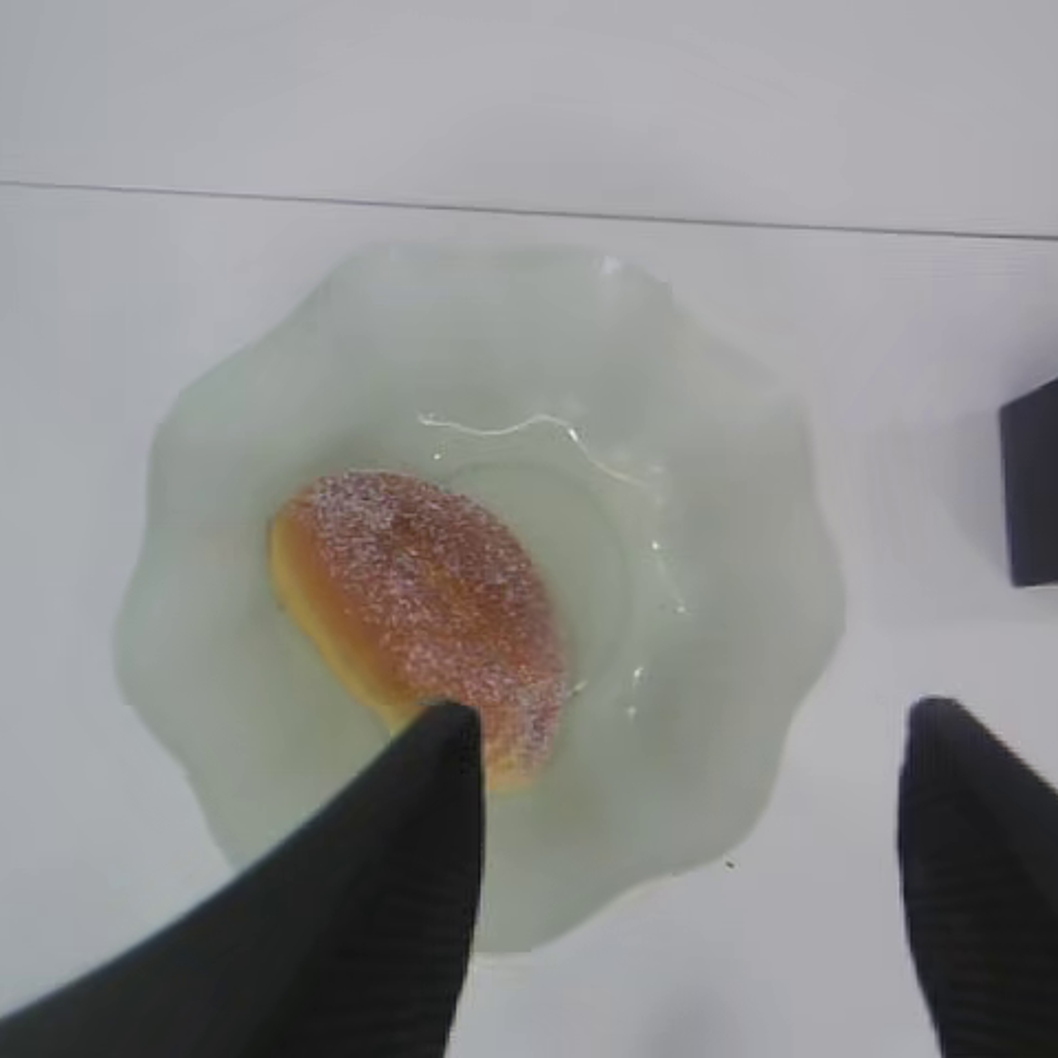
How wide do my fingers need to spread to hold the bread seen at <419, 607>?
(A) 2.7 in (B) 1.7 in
(A)
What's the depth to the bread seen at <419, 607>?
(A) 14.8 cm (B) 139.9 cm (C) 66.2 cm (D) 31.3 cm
(D)
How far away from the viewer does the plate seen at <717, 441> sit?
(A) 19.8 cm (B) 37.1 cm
(B)
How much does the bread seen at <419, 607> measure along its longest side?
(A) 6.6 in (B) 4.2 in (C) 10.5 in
(B)
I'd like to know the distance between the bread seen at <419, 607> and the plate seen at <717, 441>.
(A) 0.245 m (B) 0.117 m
(B)
